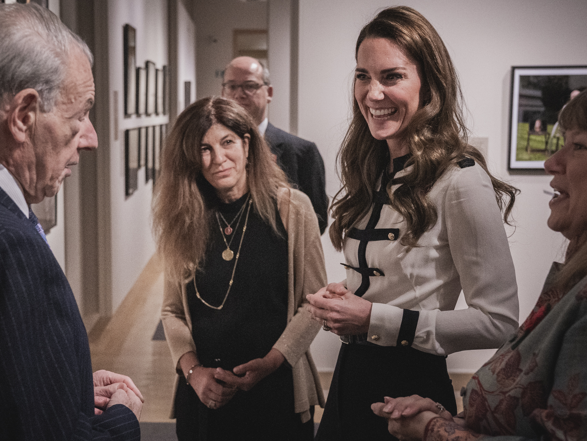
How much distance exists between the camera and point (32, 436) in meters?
1.00

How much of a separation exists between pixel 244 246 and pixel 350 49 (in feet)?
7.79

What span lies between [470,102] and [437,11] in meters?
0.63

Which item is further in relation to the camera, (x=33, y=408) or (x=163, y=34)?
(x=163, y=34)

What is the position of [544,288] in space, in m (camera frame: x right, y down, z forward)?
(0.48, 0.13, 1.28)

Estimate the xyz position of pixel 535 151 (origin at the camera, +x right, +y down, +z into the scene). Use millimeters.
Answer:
(1594, -454, 4428)

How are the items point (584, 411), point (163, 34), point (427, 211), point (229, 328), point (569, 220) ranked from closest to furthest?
point (584, 411)
point (569, 220)
point (427, 211)
point (229, 328)
point (163, 34)

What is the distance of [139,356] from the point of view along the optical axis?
16.1 ft

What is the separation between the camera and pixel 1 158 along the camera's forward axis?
114 centimetres

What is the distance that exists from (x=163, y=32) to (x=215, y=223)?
25.5 ft

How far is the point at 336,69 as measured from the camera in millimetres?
4314

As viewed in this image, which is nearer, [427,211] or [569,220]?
[569,220]

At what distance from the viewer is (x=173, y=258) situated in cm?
235

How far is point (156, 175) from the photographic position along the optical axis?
357 inches

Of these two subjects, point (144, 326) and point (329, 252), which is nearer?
point (329, 252)

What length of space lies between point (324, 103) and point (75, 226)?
243 centimetres

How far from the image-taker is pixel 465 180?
1683 millimetres

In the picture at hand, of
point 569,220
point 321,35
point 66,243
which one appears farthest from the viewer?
point 66,243

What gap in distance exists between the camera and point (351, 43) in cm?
429

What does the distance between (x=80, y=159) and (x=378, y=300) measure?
438 cm

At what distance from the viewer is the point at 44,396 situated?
102cm

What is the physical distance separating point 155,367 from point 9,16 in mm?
3864

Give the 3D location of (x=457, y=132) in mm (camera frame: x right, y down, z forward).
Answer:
(446, -239, 1816)
